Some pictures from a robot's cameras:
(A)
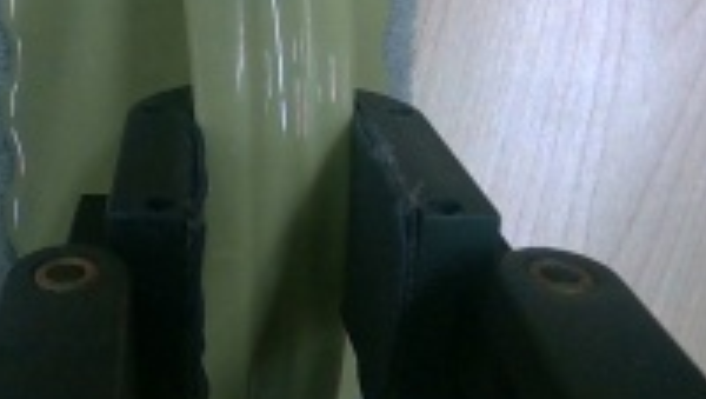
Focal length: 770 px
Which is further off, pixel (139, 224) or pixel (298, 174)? pixel (298, 174)
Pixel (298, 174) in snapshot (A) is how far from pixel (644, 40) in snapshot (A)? 13 centimetres
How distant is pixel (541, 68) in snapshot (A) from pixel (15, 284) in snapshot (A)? 15 centimetres
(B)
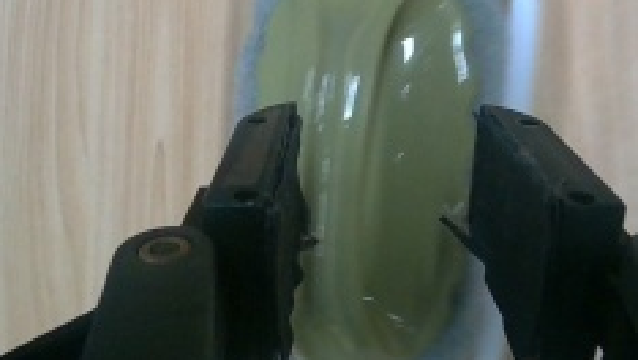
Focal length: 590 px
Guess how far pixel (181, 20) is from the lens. 25 centimetres
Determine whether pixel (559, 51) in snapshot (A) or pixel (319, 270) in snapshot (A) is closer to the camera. pixel (319, 270) in snapshot (A)
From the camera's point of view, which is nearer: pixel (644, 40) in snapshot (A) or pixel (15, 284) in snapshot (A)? pixel (15, 284) in snapshot (A)
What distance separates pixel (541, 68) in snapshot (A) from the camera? 19 centimetres
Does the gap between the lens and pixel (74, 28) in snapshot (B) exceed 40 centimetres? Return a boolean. false
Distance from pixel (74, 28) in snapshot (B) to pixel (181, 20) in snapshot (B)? 7 centimetres
